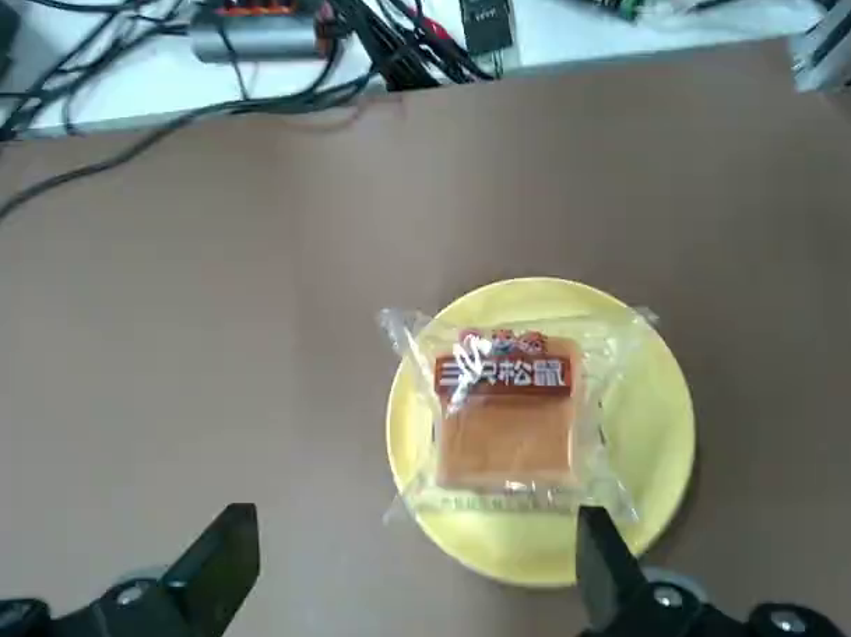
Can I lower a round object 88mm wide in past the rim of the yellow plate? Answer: Yep.
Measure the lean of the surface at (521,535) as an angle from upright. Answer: 80 degrees.
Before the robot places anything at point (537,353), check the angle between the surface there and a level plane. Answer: 25 degrees.
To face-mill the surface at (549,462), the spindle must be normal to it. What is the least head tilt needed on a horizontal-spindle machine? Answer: 82 degrees.
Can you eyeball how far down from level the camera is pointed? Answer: 77 degrees.
